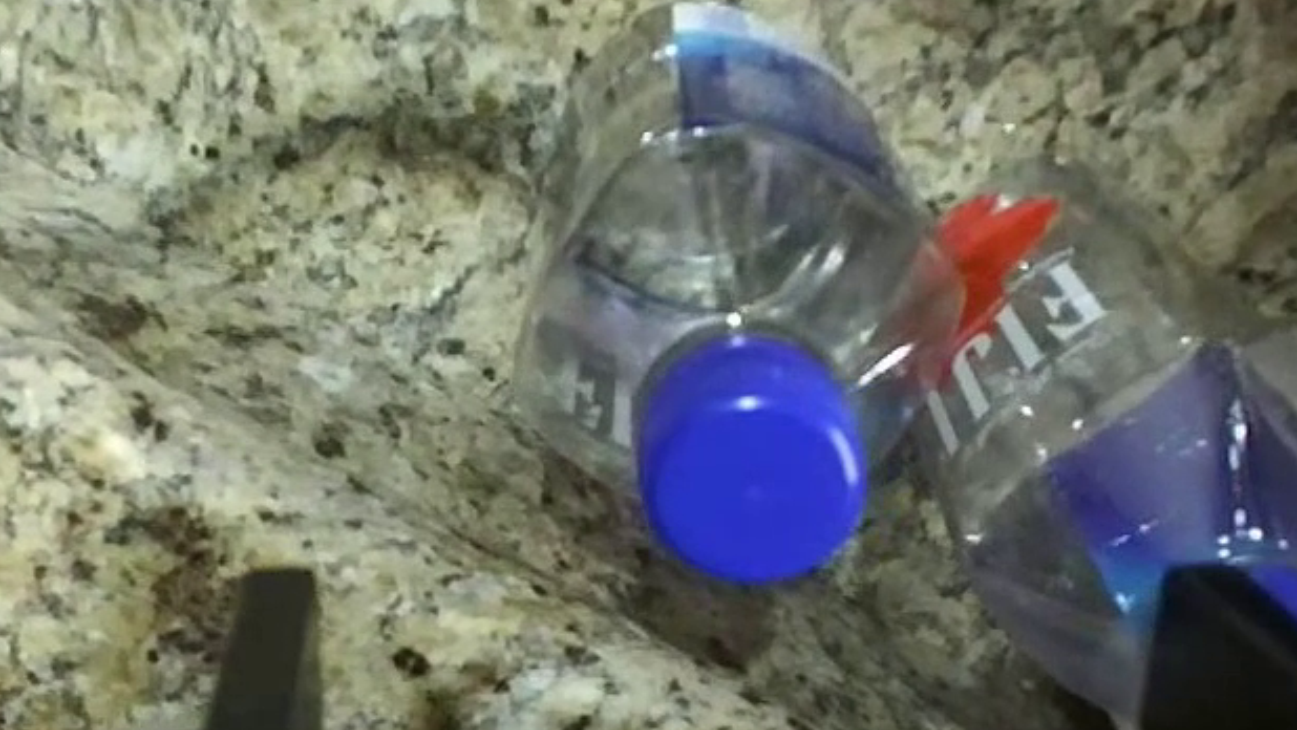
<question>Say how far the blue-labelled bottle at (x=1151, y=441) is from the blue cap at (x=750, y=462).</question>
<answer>3.2 in.</answer>
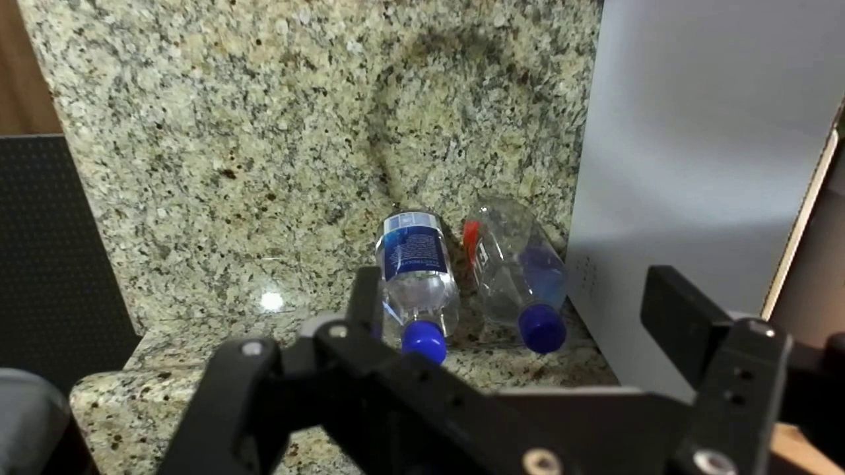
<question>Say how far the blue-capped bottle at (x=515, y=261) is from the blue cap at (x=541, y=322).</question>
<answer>2.3 in.</answer>
